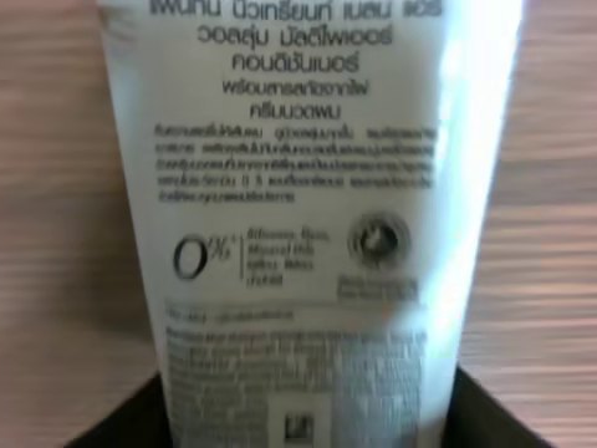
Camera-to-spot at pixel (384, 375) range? about 6.2 centimeters
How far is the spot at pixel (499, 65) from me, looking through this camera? about 5.6 centimeters
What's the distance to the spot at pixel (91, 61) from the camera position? about 8.2 centimeters
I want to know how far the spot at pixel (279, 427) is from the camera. about 6.4 centimeters
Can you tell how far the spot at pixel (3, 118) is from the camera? about 8.7 centimeters
